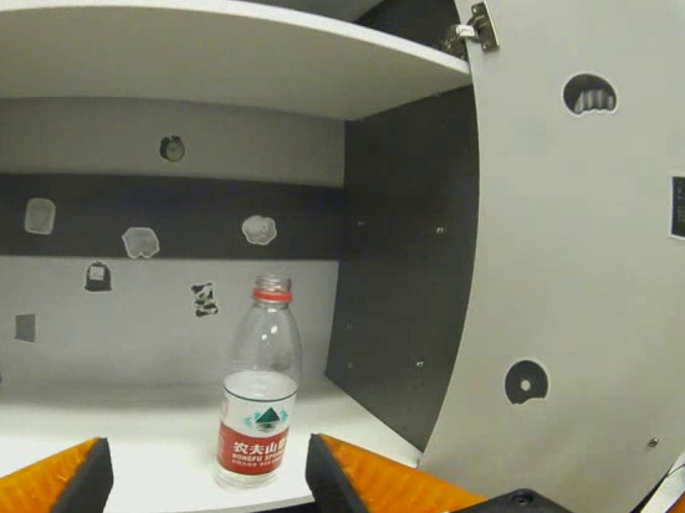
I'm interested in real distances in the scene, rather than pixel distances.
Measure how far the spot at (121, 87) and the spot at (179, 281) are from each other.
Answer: Straight line: 294 mm.
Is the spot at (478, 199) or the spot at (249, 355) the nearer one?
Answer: The spot at (249, 355) sits closer.
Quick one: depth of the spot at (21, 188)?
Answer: Somewhere near 360 mm.
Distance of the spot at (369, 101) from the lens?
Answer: The depth is 472 mm.
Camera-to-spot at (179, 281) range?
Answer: 484 mm from the camera.
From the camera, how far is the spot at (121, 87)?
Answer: Looks like 376 mm.
